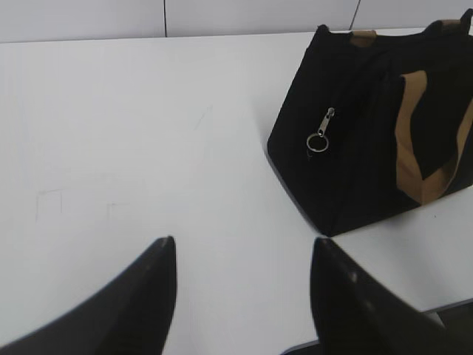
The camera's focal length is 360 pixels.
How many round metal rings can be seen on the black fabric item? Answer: There is one round metal ring.
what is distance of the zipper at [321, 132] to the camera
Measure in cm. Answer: 34.5 centimetres
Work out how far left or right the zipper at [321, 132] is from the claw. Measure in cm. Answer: 7.6 centimetres right
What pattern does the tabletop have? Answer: None, it's plain
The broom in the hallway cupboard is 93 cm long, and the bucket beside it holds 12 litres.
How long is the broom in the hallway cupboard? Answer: 93 cm
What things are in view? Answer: A black fabric bag-like item with tan trim, a white tabletop, and dark gripper fingers are in view.
